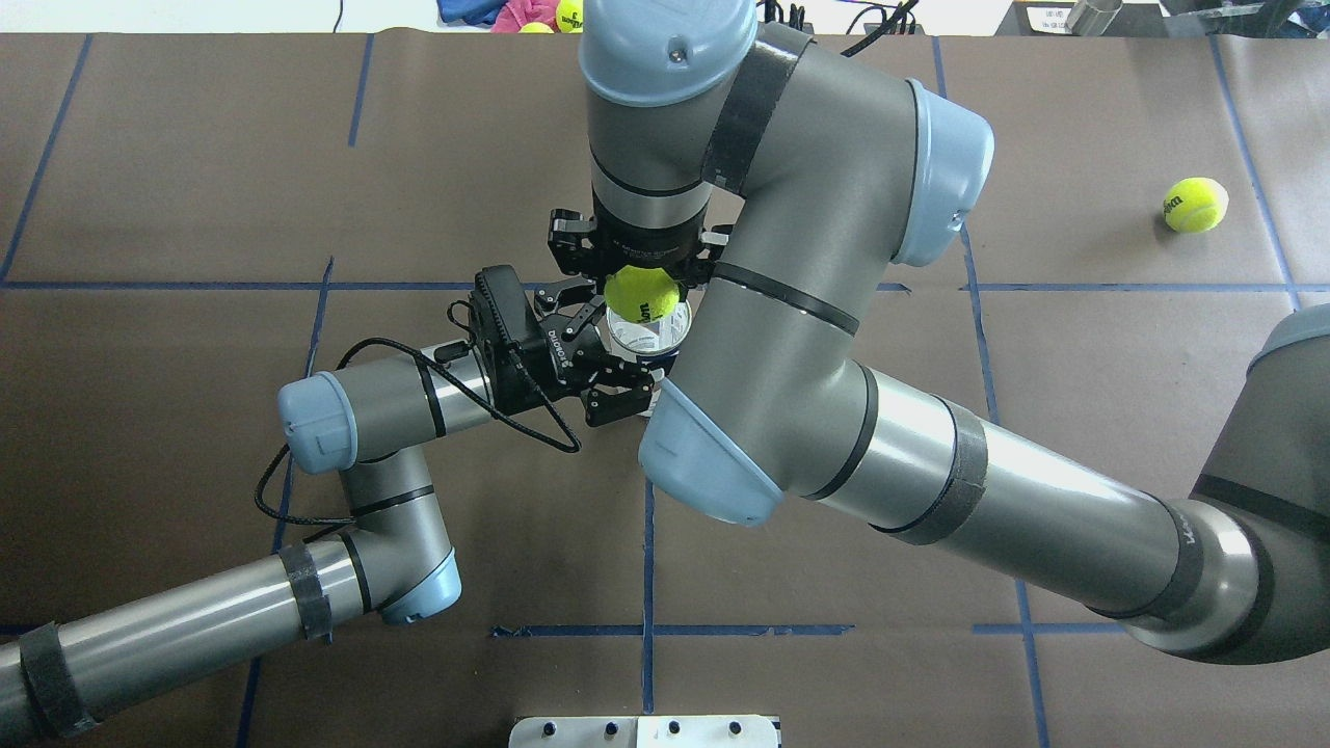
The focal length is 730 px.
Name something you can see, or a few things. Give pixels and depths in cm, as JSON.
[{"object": "blue cloth", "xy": [480, 12], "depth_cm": 117.3}, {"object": "small metal cup", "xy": [1085, 17], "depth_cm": 107.7}, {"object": "pink cloth", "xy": [514, 15], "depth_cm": 115.5}]
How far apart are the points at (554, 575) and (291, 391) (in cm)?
34.5
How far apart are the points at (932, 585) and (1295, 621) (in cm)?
37.7
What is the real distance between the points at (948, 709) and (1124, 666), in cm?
19.3
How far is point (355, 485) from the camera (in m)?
0.64
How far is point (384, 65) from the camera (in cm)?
101.2
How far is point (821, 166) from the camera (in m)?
0.32
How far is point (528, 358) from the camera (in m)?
0.60
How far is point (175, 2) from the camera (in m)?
1.20
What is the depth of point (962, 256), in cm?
91.7
